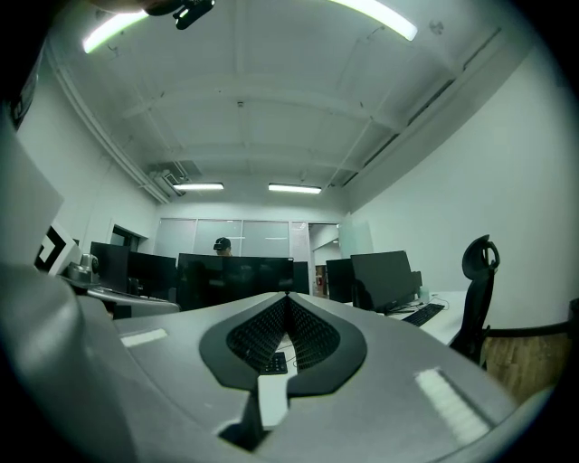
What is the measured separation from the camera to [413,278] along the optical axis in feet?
2.82

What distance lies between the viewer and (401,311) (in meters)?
0.73

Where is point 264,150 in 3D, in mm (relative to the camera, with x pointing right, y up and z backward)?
(-569, 1635, -2665)

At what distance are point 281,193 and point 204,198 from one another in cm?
209.8

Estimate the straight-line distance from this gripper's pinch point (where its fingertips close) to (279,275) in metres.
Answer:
0.58

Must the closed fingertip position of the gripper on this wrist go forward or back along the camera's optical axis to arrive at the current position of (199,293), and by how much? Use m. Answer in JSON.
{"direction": "forward", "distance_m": 0.448}

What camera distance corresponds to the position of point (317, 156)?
2.87 m

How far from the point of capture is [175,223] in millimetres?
2883

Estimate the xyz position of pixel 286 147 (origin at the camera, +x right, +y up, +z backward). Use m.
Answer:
(-0.110, 1.750, -2.765)

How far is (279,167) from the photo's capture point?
10.863 ft

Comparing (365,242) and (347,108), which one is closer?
(347,108)

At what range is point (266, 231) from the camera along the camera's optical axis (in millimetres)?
3262

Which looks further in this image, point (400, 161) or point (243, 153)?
point (243, 153)

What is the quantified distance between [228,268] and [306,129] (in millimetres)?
2723

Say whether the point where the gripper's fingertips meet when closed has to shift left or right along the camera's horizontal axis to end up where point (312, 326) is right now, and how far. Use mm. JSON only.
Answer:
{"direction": "right", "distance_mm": 20}

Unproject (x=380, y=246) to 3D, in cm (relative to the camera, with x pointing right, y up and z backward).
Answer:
(181.2, -39.4, -248.0)

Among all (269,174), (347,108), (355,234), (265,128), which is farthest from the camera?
(269,174)

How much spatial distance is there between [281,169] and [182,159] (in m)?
2.40

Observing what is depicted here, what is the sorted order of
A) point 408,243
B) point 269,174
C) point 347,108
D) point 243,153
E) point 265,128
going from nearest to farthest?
1. point 347,108
2. point 408,243
3. point 265,128
4. point 243,153
5. point 269,174

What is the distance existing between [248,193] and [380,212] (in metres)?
3.17

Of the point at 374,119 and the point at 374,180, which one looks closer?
the point at 374,119

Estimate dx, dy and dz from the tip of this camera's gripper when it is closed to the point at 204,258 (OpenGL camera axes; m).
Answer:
(-0.432, -0.104, -0.504)

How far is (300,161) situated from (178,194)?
11.043ft

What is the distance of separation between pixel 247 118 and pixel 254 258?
250.4cm

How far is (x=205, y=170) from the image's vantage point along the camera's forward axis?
316.4 centimetres

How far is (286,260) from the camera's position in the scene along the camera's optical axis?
685 millimetres

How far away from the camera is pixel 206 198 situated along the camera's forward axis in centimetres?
322.5
